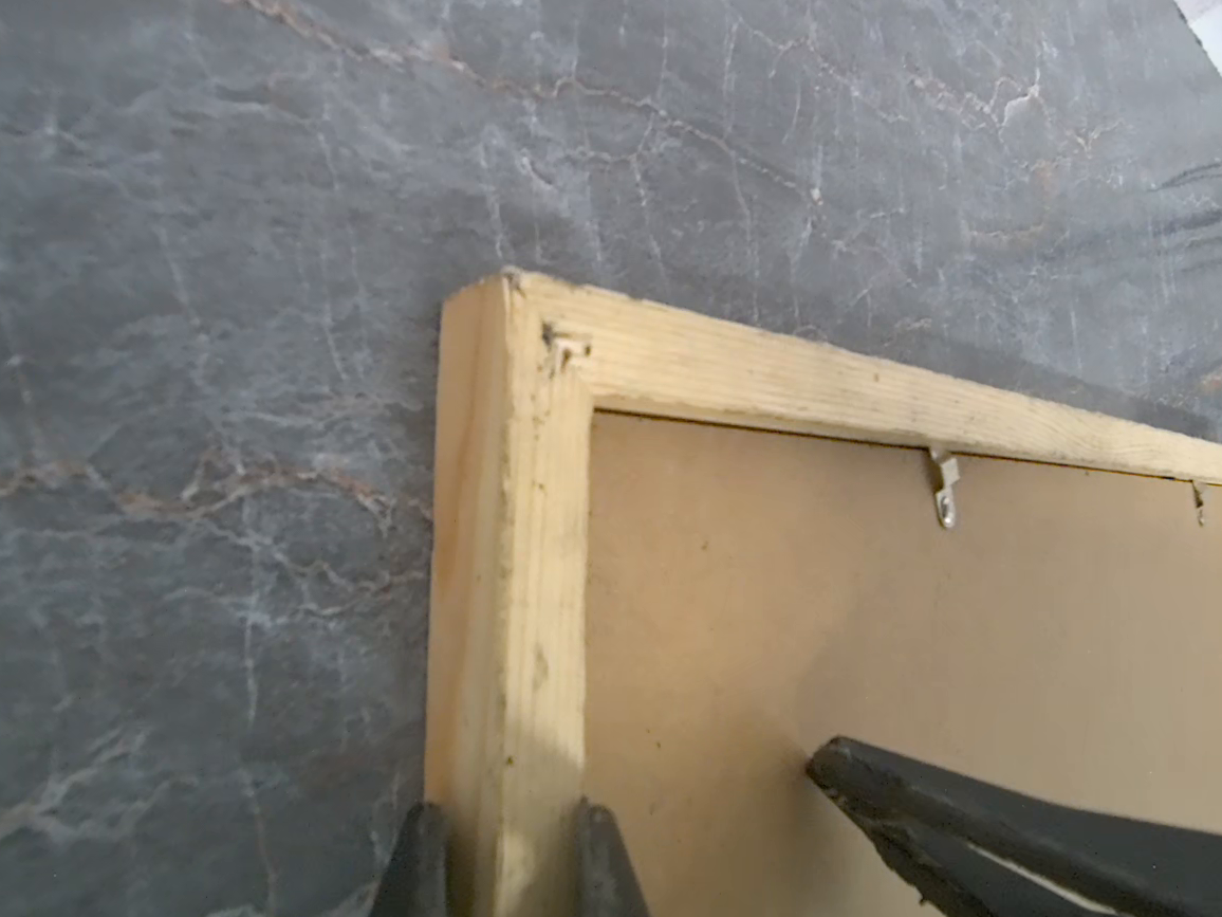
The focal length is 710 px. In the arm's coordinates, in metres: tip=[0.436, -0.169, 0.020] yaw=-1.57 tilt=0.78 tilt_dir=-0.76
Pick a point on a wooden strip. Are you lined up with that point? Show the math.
Wooden strip: pixel (502, 774)
Spot straight below the gripper: (509, 844)
Error right in the image ≈ -0.005 m
Error up in the image ≈ 0.011 m
Image right, in the arm's axes = (cos(yaw), sin(yaw)) = (cos(-1.57), sin(-1.57)) = (0.001, -1.000)
Image up, in the arm's axes = (-sin(yaw), cos(yaw)) = (1.000, 0.001)
Move = error right × image right + error up × image up = -0.005 × (0.001, -1.000) + 0.011 × (1.000, 0.001) = (0.011, 0.005) m
Target = tip + move = (0.436, -0.169) + (0.011, 0.005) = (0.447, -0.164) m
Distance to move = √(0.011² + 0.005²) = 0.012 m
Lined up (within 0.02 m)? 0.012 < 0.02, so yes
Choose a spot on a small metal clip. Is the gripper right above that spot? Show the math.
Small metal clip: pixel (939, 457)
Spot straight below the gripper: (509, 844)
Error right in the image ≈ 0.124 m
Error up in the image ≈ 0.050 m
Image right, in the arm's axes = (cos(yaw), sin(yaw)) = (cos(-1.57), sin(-1.57)) = (0.001, -1.000)
Image up, in the arm's axes = (-sin(yaw), cos(yaw)) = (1.000, 0.001)
Move = error right × image right + error up × image up = 0.124 × (0.001, -1.000) + 0.050 × (1.000, 0.001) = (0.050, -0.124) m
Target = tip + move = (0.436, -0.169) + (0.050, -0.124) = (0.486, -0.293) m
Distance to move = √(0.050² + (-0.124)²) = 0.134 m
Lined up (within 0.02 m)? 0.134 ≥ 0.02, so no
